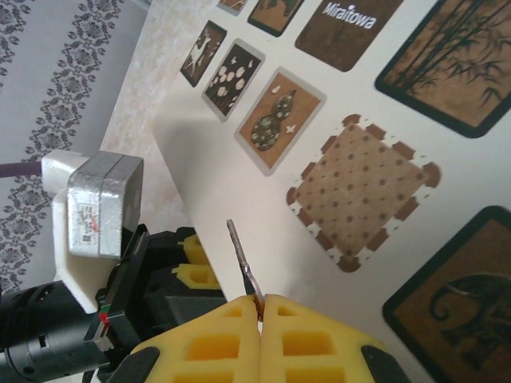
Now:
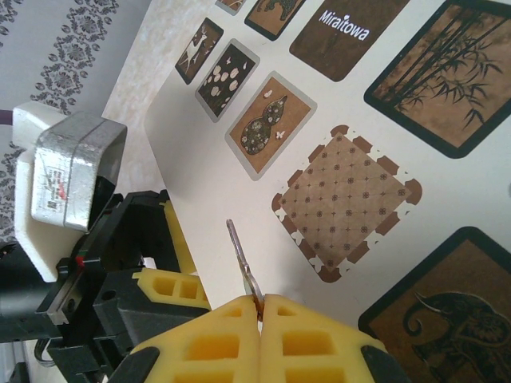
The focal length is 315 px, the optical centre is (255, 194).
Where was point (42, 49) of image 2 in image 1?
[40, 85]
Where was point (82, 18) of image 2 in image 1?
[77, 52]
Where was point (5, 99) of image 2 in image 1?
[8, 136]
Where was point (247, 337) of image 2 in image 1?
on the gripper
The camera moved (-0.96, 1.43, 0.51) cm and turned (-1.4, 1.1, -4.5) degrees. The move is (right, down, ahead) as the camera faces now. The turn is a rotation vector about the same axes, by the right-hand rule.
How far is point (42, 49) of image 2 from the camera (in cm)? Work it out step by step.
In image 1: (40, 85)
Lens distortion: small
Corrected for the turn = (40, 85) rotated by (1.4, -1.1, 4.5) degrees = (39, 58)
Parallax in y = 58 − 49 = 9 px, too small to triangulate
Estimated depth ≈ 57.2 cm
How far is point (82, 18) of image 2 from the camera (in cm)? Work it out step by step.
In image 1: (77, 52)
Lens distortion: small
Corrected for the turn = (77, 52) rotated by (1.4, -1.1, 4.5) degrees = (79, 27)
Parallax in y = 27 − 18 = 9 px, too small to triangulate
Estimated depth ≈ 60.0 cm
